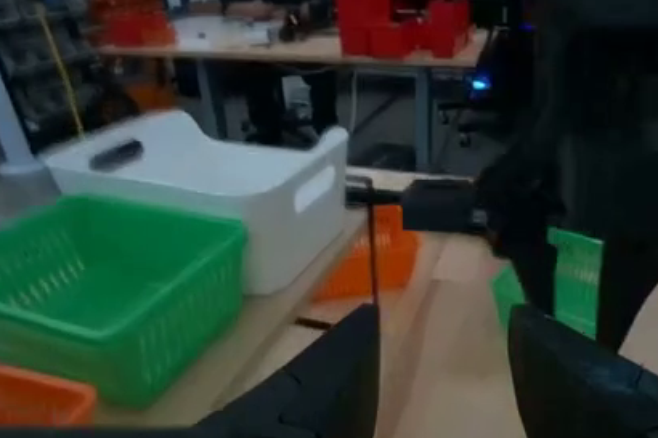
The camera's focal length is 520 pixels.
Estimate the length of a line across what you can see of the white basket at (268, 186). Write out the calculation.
True span ~ 20.0 cm
Edge pixels: (59, 185), (344, 216)
Span in the image = sqrt((344 - 59)**2 + (216 - 185)**2) = 287 px
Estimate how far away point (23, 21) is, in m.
3.503
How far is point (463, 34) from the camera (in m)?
2.357
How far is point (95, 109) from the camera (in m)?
3.616
